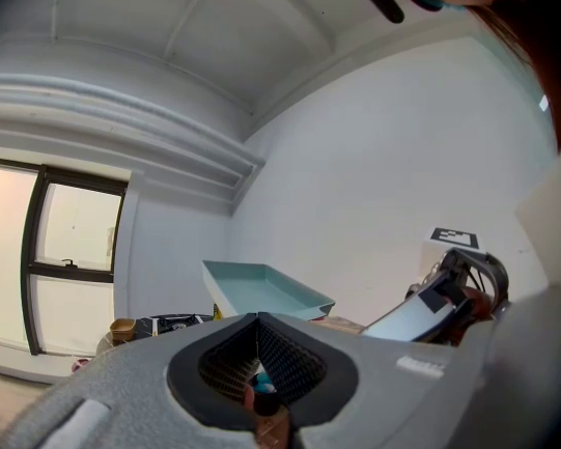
the spot at <269, 241> camera range:
123 centimeters.
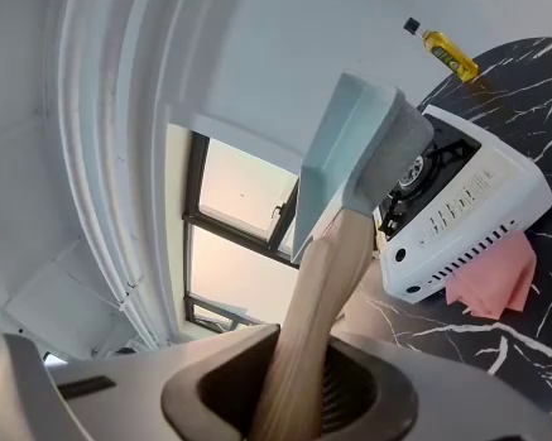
the spot at <428, 183> camera range:
26 centimeters.
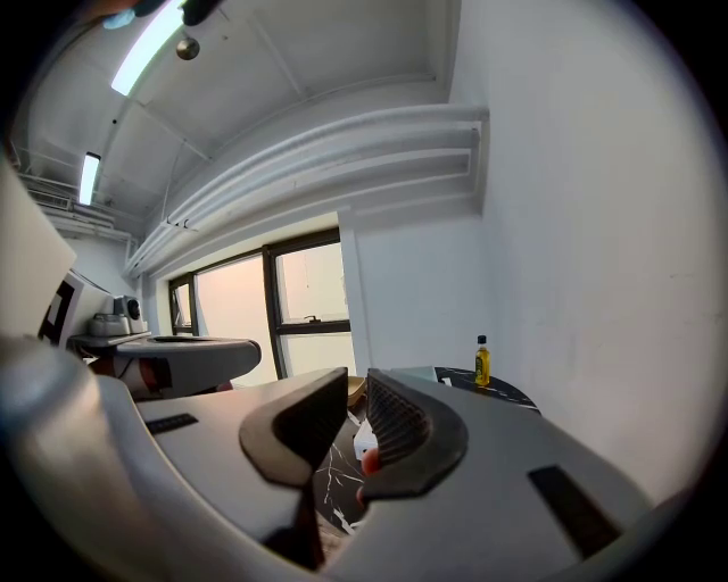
the yellow bottle at <481, 360> camera range:
58 centimeters.
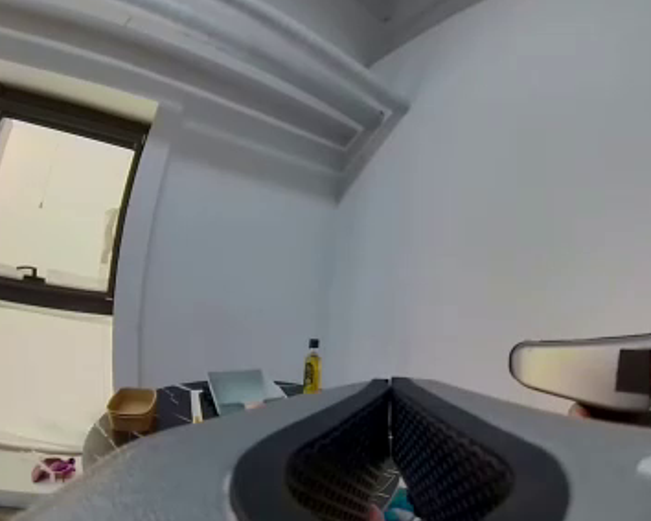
the pan at <245, 385> camera range:
78 centimeters.
